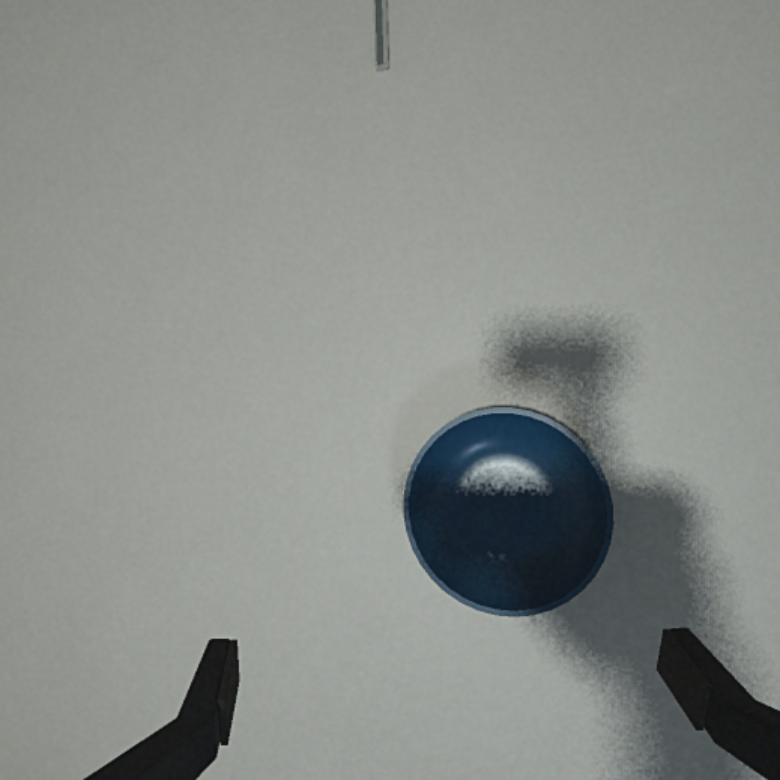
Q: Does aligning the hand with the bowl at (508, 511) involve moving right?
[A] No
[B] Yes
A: [B]
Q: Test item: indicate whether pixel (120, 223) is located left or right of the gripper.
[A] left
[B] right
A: [A]
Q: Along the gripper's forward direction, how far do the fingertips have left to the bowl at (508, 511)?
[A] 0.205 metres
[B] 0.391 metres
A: [A]
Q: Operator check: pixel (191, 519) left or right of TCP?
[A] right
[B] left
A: [B]
